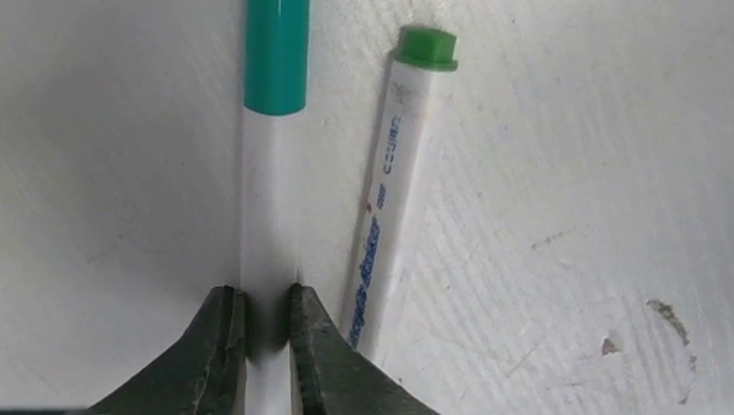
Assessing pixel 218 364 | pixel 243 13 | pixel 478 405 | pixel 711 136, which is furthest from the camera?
pixel 478 405

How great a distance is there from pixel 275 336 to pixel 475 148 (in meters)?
0.06

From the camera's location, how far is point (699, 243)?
163mm

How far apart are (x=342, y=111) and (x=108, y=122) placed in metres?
0.05

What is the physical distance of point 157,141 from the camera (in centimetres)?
13.4

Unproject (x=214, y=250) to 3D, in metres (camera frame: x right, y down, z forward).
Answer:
(-0.036, 0.010, 0.145)

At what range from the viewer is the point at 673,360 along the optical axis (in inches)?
6.92

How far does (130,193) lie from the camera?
5.39 inches

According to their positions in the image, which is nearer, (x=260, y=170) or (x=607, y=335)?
(x=260, y=170)

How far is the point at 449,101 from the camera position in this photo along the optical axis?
14.0cm

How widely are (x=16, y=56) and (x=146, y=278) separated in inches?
2.24

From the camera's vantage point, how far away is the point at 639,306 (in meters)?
0.17

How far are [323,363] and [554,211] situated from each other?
0.08 m

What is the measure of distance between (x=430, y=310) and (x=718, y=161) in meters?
0.07

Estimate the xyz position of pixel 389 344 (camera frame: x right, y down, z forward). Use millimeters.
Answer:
(5, 35, 162)

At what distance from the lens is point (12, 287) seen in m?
0.14

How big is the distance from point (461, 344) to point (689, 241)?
5.9 centimetres

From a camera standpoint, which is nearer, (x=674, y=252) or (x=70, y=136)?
(x=70, y=136)

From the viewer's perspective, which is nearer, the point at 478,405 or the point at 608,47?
the point at 608,47

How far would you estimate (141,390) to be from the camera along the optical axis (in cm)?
8.1

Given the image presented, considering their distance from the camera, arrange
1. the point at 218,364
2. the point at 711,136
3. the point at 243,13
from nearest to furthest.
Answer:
1. the point at 218,364
2. the point at 243,13
3. the point at 711,136

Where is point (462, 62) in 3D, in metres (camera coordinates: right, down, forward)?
(0.019, -0.030, 0.138)

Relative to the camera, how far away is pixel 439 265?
156 mm
